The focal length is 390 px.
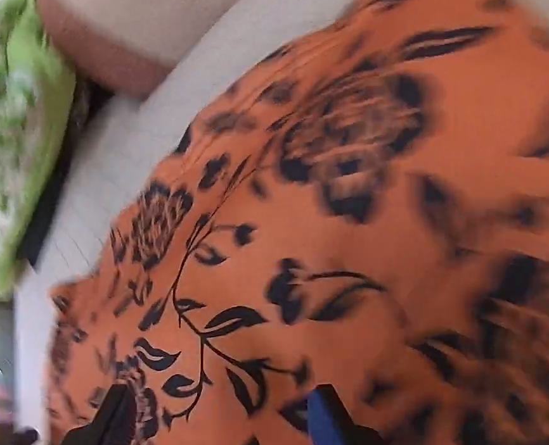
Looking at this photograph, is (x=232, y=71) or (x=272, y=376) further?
(x=232, y=71)

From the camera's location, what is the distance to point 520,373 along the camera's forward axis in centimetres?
8.7

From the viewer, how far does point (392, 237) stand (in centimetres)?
13.0

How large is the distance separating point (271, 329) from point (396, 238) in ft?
0.208

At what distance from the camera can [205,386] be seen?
169 millimetres

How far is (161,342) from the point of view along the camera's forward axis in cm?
20.3

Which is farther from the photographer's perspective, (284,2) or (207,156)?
(284,2)

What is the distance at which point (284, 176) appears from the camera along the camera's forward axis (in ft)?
0.557

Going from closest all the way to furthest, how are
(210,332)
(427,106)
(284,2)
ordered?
(427,106), (210,332), (284,2)

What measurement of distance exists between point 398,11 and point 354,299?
0.427 feet

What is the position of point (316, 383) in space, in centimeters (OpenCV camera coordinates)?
(1.7, 5.8, 13.4)

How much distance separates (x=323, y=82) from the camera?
0.584 ft

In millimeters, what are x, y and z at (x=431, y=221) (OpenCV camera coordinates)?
(51, -2, 121)

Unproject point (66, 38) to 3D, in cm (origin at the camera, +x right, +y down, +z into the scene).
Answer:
(-25.0, -24.9, 41.0)

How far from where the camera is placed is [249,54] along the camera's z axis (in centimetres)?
29.6

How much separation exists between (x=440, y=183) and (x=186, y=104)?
28.6 centimetres

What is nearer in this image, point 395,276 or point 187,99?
point 395,276

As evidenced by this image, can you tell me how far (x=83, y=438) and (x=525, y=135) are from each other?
0.154 metres

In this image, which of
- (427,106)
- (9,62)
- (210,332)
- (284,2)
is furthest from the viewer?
(9,62)

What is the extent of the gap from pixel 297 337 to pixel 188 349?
68mm

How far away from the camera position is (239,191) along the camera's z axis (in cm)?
19.2

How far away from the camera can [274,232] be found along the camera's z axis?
0.167 m

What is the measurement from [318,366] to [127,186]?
12.88 inches
